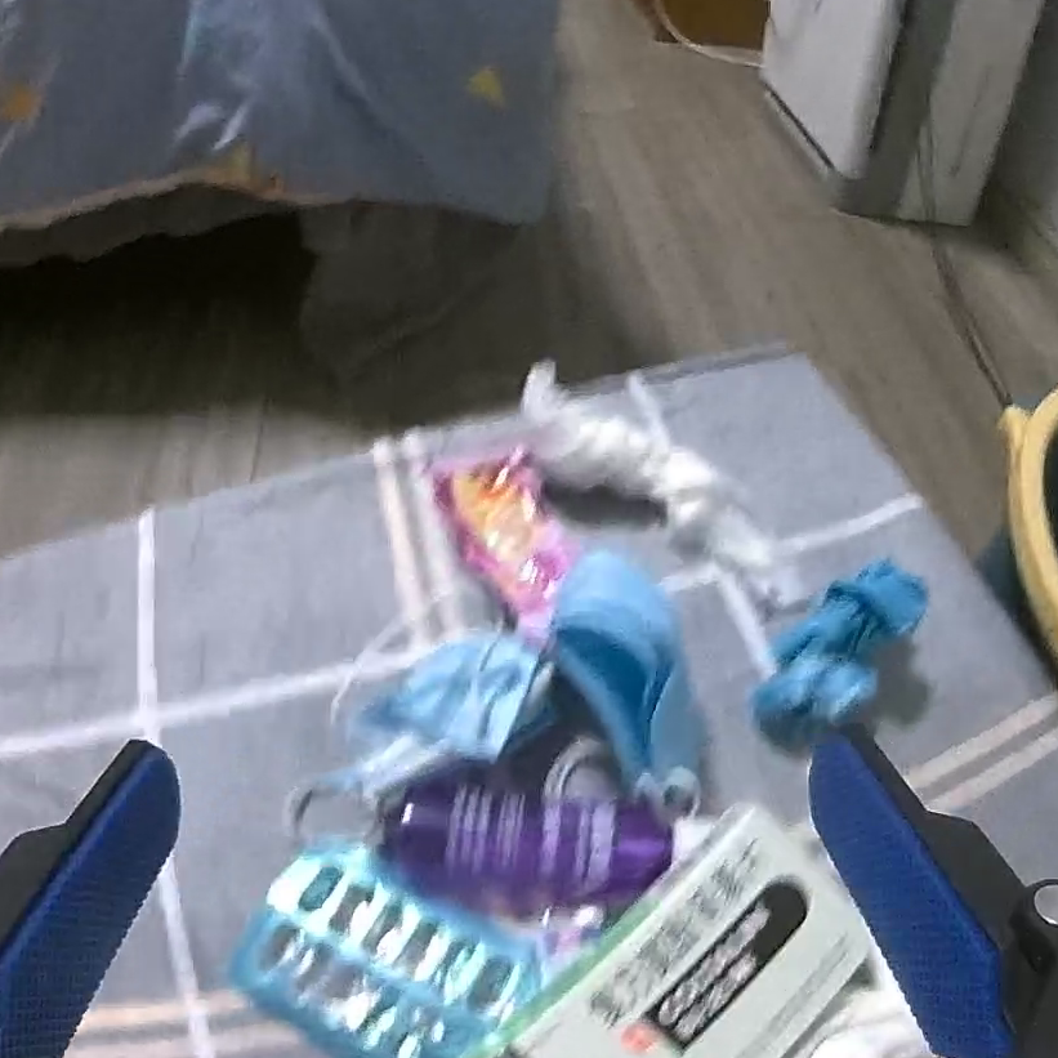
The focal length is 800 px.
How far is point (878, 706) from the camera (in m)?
0.291
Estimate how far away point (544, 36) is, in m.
0.519
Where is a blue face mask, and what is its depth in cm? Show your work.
Pixel: (615, 639)
Edge pixels: (589, 707), (682, 649)
Span in the image = sqrt((682 - 589)**2 + (707 - 649)**2) = 110 px
Real span ~ 3.5 cm
Distance = focal length * real span / span in the image = 800 * 3.5 / 110 = 25.5 cm
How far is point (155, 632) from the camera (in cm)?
31.6
